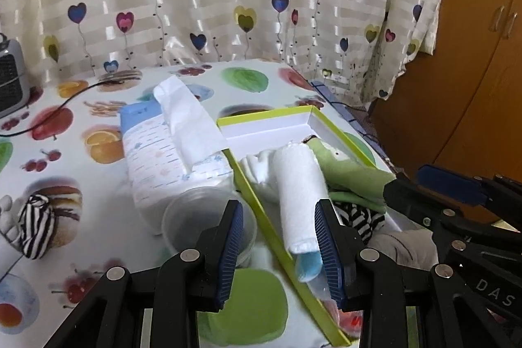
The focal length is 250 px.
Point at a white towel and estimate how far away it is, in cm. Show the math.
Pixel: (299, 178)
Opposite edges: (279, 201), (327, 194)
Size in pixels = √((327 − 279)² + (201 − 194)²) = 49 px
Real size ≈ 3.8 cm
Distance from the camera = focal length × real size ÷ size in pixels = 250 × 3.8 ÷ 49 = 19.4 cm
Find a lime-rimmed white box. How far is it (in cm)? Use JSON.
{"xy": [256, 131], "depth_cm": 34.6}
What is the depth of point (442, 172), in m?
0.154
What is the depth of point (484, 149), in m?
0.673
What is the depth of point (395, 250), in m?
0.188
